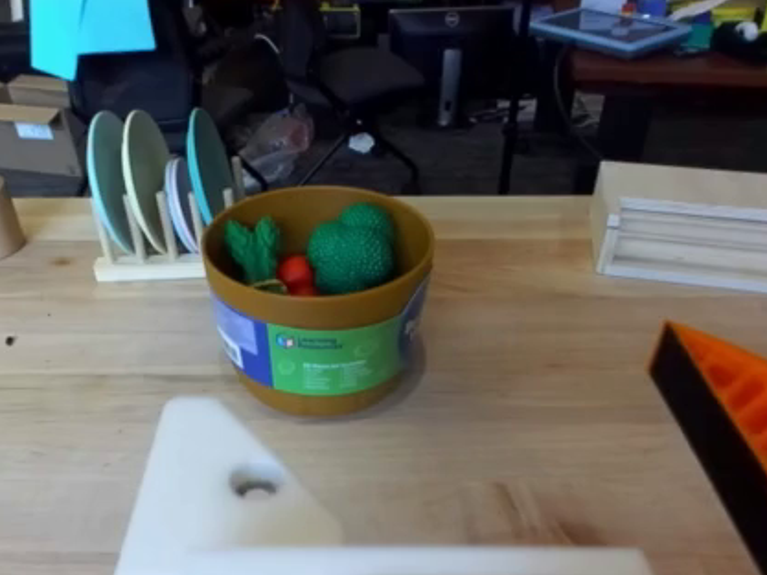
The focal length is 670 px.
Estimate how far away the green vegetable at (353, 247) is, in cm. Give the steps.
Actual size ≈ 5.5 cm
Opposite edges: (306, 250), (394, 245)
Apparent size = √((394 - 306)² + (250 - 245)²) = 88 px
Distance = focal length × actual size / apparent size = 670 × 5.5 / 88 = 41.9 cm
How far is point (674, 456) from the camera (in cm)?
38.5
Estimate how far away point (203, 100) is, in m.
2.166
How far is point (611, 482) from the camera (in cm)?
37.1
